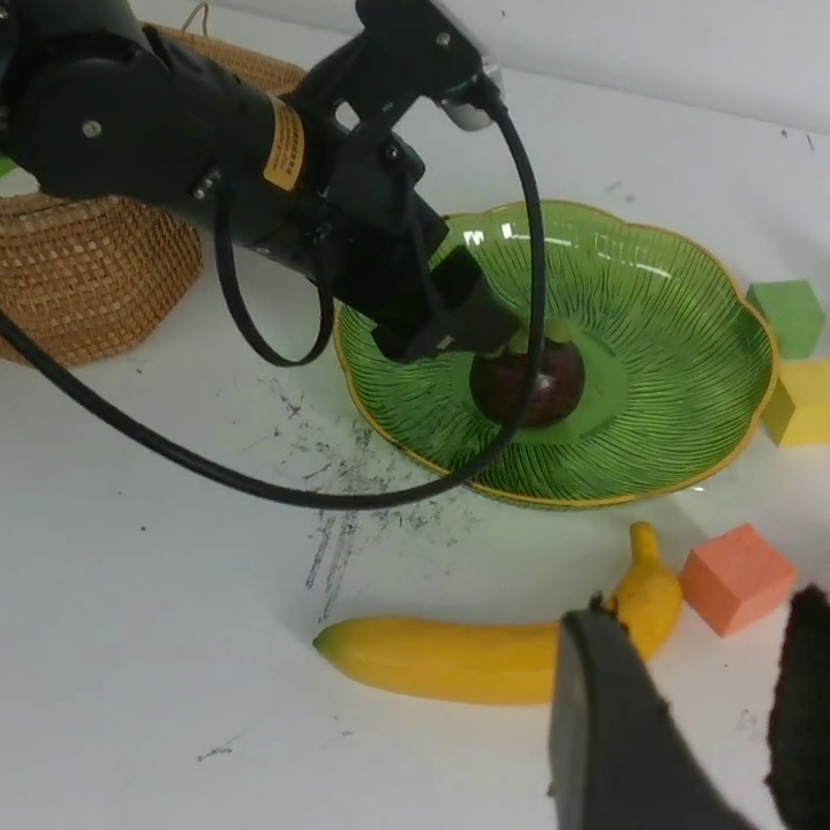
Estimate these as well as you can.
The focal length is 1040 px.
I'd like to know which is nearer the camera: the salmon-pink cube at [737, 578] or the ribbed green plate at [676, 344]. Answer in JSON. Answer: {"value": "salmon-pink cube"}
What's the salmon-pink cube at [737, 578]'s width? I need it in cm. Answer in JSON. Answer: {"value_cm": 4.8}
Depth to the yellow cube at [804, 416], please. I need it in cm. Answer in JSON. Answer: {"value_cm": 57.0}
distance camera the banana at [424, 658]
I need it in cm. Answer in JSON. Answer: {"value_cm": 48.1}
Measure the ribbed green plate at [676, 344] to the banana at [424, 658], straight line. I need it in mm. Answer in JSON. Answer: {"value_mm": 274}
